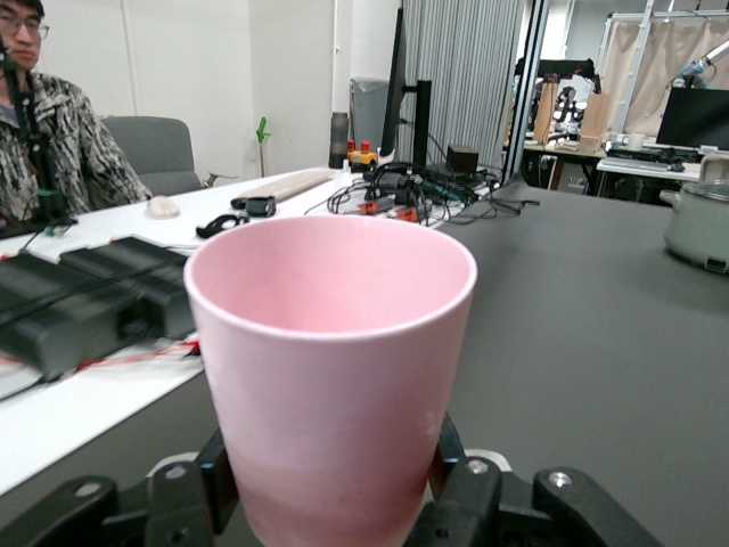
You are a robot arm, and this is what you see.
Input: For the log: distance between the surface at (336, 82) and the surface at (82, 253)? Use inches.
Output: around 82.6 inches
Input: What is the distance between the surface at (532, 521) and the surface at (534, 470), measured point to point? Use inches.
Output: around 12.2 inches
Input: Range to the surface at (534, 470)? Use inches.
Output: around 14.7 inches
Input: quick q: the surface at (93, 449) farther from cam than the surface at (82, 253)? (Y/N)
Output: N
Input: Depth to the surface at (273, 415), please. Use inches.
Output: around 3.3 inches
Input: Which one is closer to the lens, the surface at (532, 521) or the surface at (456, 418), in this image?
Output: the surface at (532, 521)
